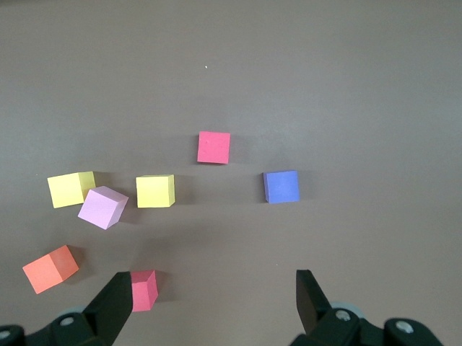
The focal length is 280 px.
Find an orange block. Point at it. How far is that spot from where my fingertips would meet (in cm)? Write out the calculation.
Where the fingertips would meet: pixel (214, 275), depth ≈ 16.4 cm
Orange block: pixel (48, 270), depth ≈ 54.3 cm
Forward = object depth − fingertip depth = 54.3 − 16.4 = 37.9 cm
Right of the fingertips ≈ -35.1 cm
Down from the fingertips ≈ 13.0 cm
Total distance = √(forward² + right² + down²) = √(37.9² + (-35.1)² + 13.0²) = 53.3 cm
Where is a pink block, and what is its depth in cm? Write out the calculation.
Pixel: (103, 205)
Edge pixels: (95, 224), (111, 189)
Span in pixels = √((111 − 95)² + (224 − 189)²) = 38 px
True span ≈ 7.9 cm
Distance = focal length × true span ÷ span in pixels = 280 × 7.9 ÷ 38 = 58.2 cm
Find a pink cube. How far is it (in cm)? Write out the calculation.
Pixel: (145, 292)
Edge pixels: (143, 271), (146, 310)
Span in pixels = √((146 − 143)² + (310 − 271)²) = 39 px
True span ≈ 7.8 cm
Distance = focal length × true span ÷ span in pixels = 280 × 7.8 ÷ 39 = 56.0 cm
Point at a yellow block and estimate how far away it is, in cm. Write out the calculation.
Pixel: (154, 189)
Edge pixels: (137, 192), (174, 190)
Span in pixels = √((174 − 137)² + (192 − 190)²) = 37 px
True span ≈ 7.1 cm
Distance = focal length × true span ÷ span in pixels = 280 × 7.1 ÷ 37 = 53.7 cm
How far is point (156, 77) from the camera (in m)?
0.59
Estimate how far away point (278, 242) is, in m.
0.61
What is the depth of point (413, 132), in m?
0.60
